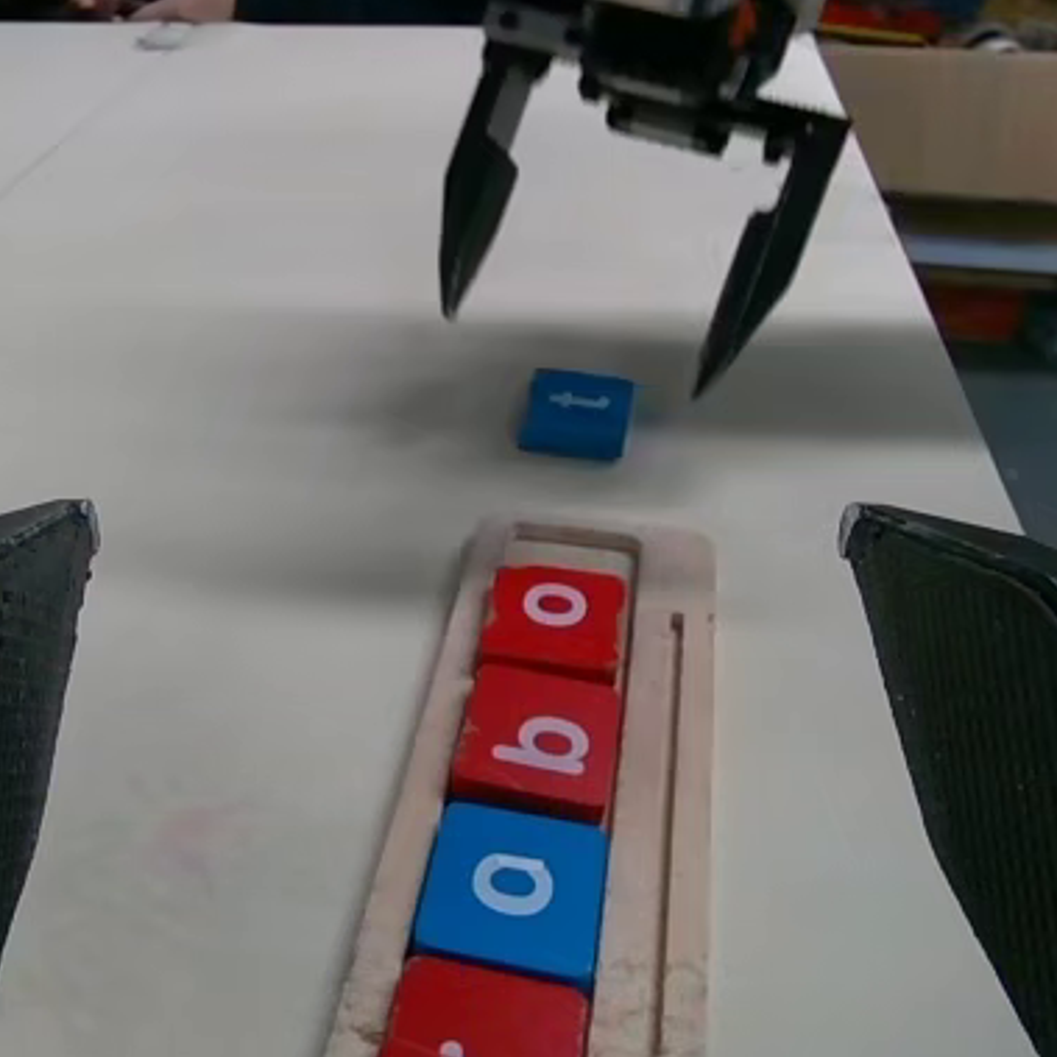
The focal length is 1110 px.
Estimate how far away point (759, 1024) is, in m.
0.191
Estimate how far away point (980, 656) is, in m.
0.082
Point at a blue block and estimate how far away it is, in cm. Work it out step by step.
Location: (517, 882)
Endpoints: (427, 870), (600, 911)
Size in the image = √((600 − 427)² + (911 − 870)²) = 178 px
Actual size ≈ 3.3 cm
Depth = focal length × actual size / size in the image = 1110 × 3.3 / 178 = 20.6 cm
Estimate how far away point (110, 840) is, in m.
0.226
